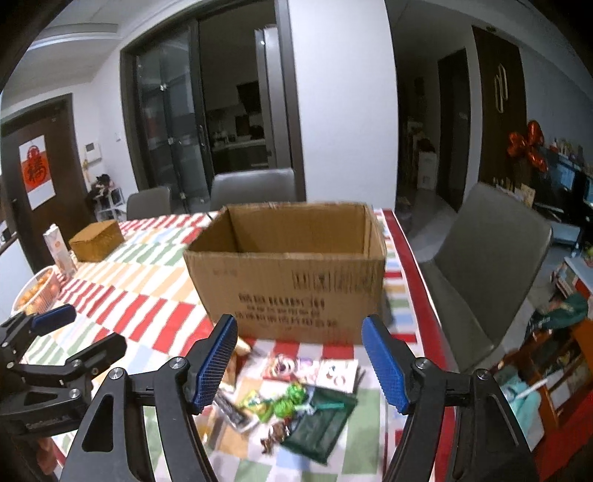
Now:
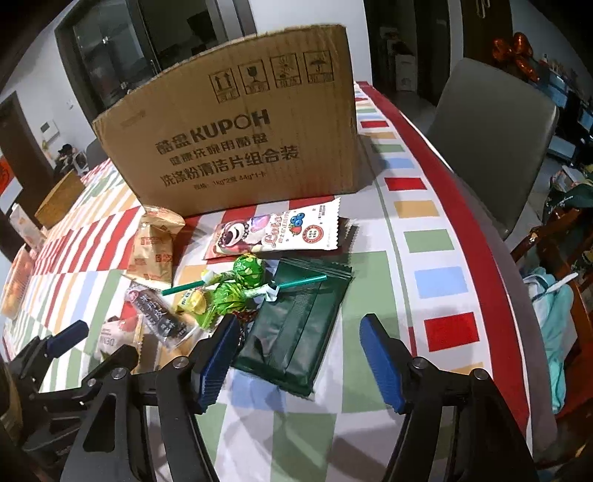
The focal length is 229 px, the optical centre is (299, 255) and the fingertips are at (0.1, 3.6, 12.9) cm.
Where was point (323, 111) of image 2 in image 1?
[359, 307]
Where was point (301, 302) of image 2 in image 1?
[327, 415]
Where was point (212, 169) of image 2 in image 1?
[276, 319]
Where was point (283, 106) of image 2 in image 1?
[335, 300]
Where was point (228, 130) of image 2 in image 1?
[295, 304]
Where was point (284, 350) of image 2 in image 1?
[314, 440]
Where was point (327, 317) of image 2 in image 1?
[340, 424]
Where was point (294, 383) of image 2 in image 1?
[317, 457]
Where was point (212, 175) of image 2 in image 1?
[275, 323]
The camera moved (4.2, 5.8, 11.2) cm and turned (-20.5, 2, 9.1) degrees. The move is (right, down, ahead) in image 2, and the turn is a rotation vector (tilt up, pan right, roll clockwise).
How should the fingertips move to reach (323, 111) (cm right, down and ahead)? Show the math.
In image 1: (359, 307)
Lens distortion: too large to triangulate
Depth: about 13.6 cm
Right of the camera: about 1.6 cm
Down from the camera: about -10.0 cm
Offset = (right, down, depth) - fingertips = (1.6, -10.0, 13.6) - (0.1, 3.6, 12.9) = (1.5, -13.6, 0.7) cm
If I closed now, would that point be between the fingertips? no
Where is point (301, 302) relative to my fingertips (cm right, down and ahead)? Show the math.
In image 1: (327, 415)
Lens distortion: too large to triangulate
Depth: about 14.0 cm
Right of the camera = (x - centre x) * depth / focal length = (301 - 299) * 14.0 / 229 = 0.1 cm
Down from the camera = (y - centre y) * depth / focal length = (302 - 255) * 14.0 / 229 = 2.9 cm
Offset = (right, down, depth) - fingertips = (0.1, 2.9, 14.0) - (0.1, 3.6, 12.9) = (0.0, -0.7, 1.1) cm
If I closed now, would that point be between the fingertips? maybe
